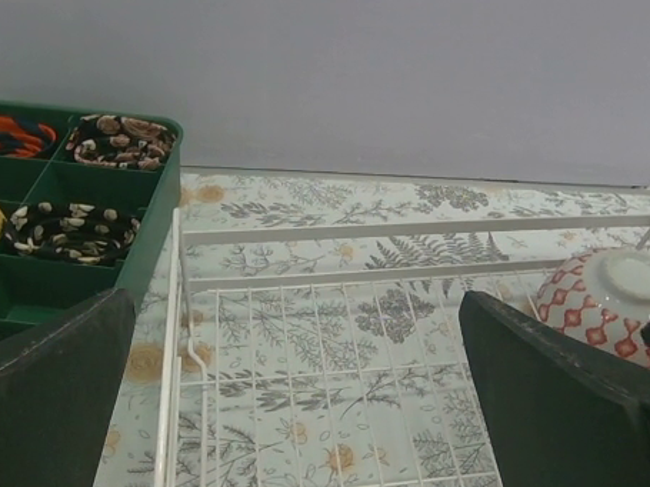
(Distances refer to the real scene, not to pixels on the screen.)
**Question:** Tell me the distance between the spot at (165,143) and the spot at (339,393). Reply in plain English.
**Answer:** Taking depth into account, the spot at (165,143) and the spot at (339,393) are 29.2cm apart.

**Question:** Tell me the distance between the spot at (115,129) and the spot at (510,350). Reply in plain English.
**Answer:** Taking depth into account, the spot at (115,129) and the spot at (510,350) are 50.5cm apart.

**Question:** Tell me the distance between the spot at (446,109) and the spot at (30,302). Reply in plain English.
**Answer:** Taking depth into account, the spot at (446,109) and the spot at (30,302) are 45.5cm apart.

**Question:** How much distance separates the camera from the spot at (30,302)? Reply in plain English.
**Answer:** Looking through the camera, the spot at (30,302) is about 46.2cm away.

**Question:** depth from camera for the spot at (375,406)
Reply in plain English.
**Answer:** From the viewpoint of this photo, the spot at (375,406) is 44.6cm away.

